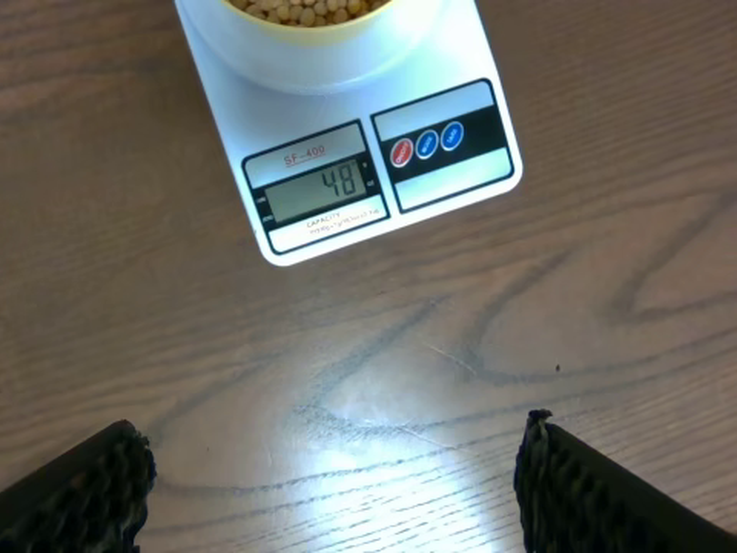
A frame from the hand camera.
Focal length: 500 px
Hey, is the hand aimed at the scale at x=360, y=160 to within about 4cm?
yep
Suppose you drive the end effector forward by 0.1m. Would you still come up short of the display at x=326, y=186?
yep
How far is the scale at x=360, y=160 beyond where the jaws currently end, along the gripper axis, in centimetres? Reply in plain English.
The approach-axis offset between the TCP and the scale at x=360, y=160 is 19.7cm.
